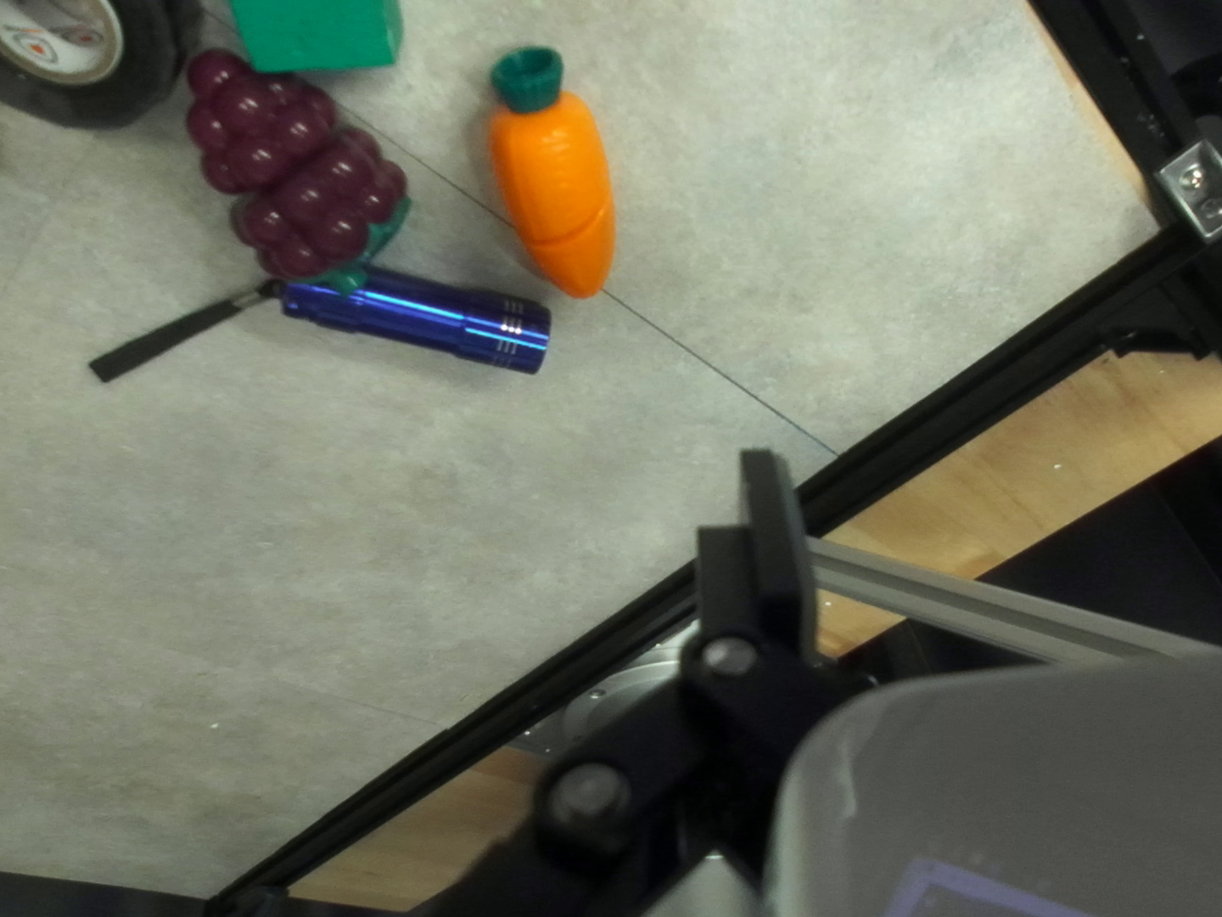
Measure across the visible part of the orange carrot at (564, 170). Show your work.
Real size ≈ 3.4 cm
Edge pixels: (497, 186), (607, 160)
Size in the image = √((607 − 497)² + (186 − 160)²) = 113 px
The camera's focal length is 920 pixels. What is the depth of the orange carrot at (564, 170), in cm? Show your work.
Depth = focal length × real size ÷ size in the image = 920 × 3.4 ÷ 113 = 27.7 cm
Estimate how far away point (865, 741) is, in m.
0.077
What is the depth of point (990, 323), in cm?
37.8
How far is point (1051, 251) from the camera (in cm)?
35.5
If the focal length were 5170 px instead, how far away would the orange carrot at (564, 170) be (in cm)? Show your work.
Depth = focal length × real size ÷ size in the image = 5170 × 3.4 ÷ 113 = 155.6 cm
